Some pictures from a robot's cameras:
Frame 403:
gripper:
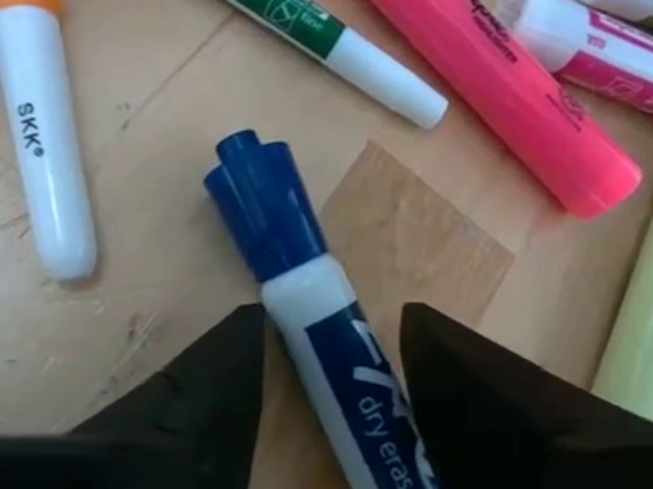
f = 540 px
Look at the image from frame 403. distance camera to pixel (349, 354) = 9.5cm
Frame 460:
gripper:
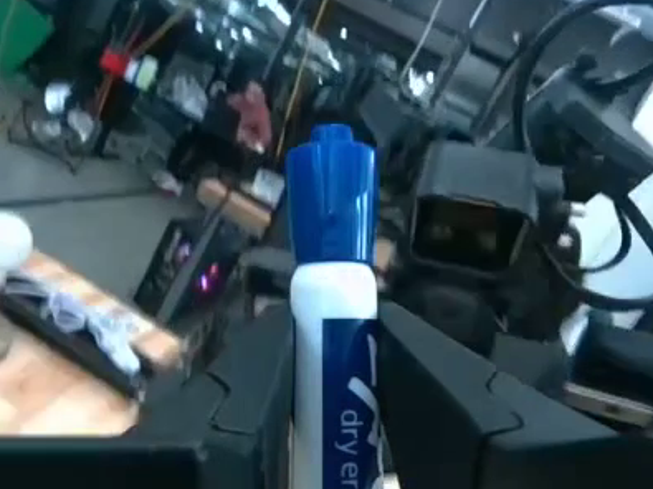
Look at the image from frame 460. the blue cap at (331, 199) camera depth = 9.9cm
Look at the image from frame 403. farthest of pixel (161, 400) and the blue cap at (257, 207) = The blue cap at (257, 207)
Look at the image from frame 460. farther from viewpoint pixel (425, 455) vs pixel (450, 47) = Pixel (450, 47)
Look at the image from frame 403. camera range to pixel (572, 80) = 14.7cm
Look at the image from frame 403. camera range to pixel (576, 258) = 14.1cm
